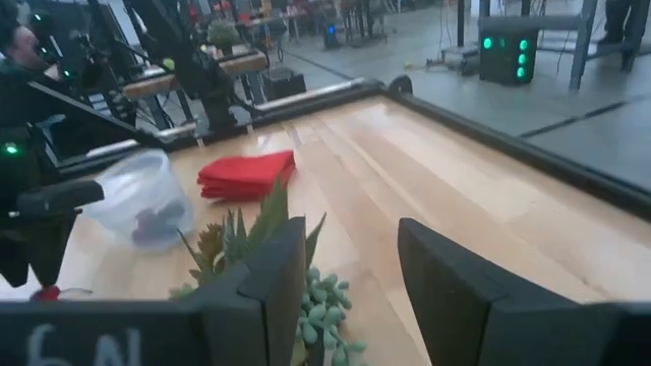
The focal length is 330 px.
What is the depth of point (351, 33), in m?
4.679
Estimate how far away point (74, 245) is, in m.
0.454
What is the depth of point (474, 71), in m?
3.756
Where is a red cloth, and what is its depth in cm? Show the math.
Pixel: (236, 178)
Edges: (198, 183), (291, 172)
Size in the image = √((291 − 198)² + (183 − 172)²) = 94 px
True size ≈ 13.6 cm
Depth = focal length × true size ÷ size in the image = 330 × 13.6 ÷ 94 = 47.7 cm
